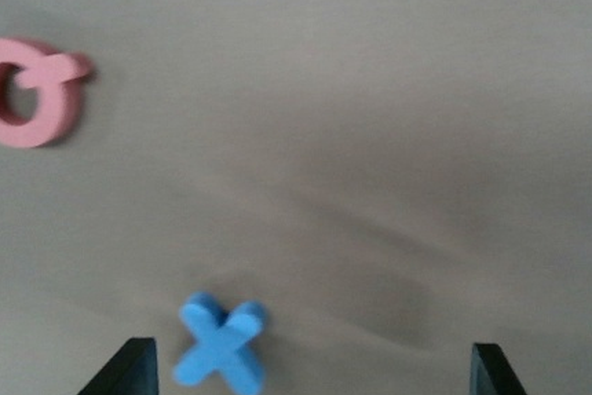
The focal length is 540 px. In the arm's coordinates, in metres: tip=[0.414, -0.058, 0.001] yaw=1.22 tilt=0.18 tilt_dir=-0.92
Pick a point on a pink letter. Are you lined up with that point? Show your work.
Pink letter: at (19, 91)
Spot straight below the gripper: (320, 347)
Gap right in the picture ≈ -0.089 m
Gap up in the picture ≈ 0.084 m
Picture right, in the arm's axes = (cos(yaw), sin(yaw)) = (cos(1.22), sin(1.22)) = (0.344, 0.939)
Picture up, in the arm's axes = (-sin(yaw), cos(yaw)) = (-0.939, 0.344)
Move = gap right × picture right + gap up × picture up = -0.089 × (0.344, 0.939) + 0.084 × (-0.939, 0.344) = (-0.109, -0.055) m
New position = tip + move = (0.414, -0.058) + (-0.109, -0.055) = (0.305, -0.113) m
Length of the move = √((-0.109)² + (-0.055)²) = 0.122 m
Lined up (within 0.02 m)? 0.122 ≥ 0.02, so no
